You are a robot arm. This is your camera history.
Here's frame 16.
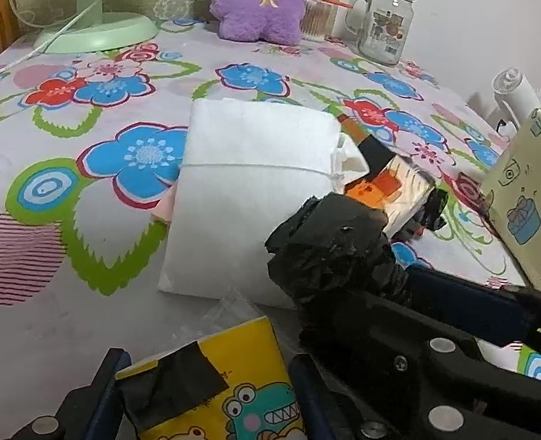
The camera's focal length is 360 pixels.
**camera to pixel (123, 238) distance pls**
6in

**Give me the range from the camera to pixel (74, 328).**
5in

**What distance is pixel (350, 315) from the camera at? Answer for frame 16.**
4in

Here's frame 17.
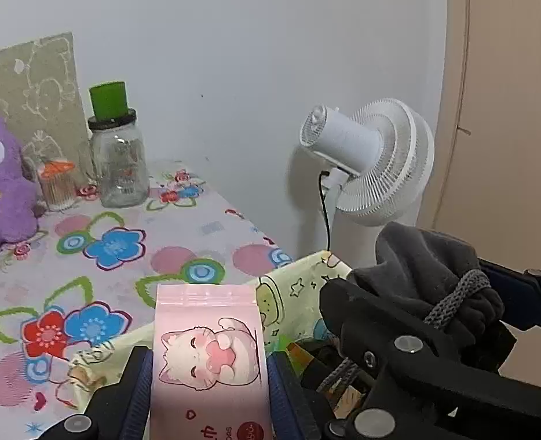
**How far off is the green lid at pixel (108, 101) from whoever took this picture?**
17in

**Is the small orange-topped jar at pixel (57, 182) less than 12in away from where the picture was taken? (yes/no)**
no

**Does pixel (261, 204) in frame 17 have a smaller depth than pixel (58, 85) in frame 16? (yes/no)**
no

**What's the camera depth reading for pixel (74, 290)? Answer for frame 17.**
14in

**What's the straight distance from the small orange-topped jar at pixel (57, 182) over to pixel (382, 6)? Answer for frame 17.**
34in

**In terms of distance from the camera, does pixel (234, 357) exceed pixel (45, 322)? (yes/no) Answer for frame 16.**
no

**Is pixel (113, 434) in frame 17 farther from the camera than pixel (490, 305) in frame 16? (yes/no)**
no

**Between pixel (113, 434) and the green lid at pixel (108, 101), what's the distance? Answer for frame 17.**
18in

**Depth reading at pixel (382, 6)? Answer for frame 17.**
31in

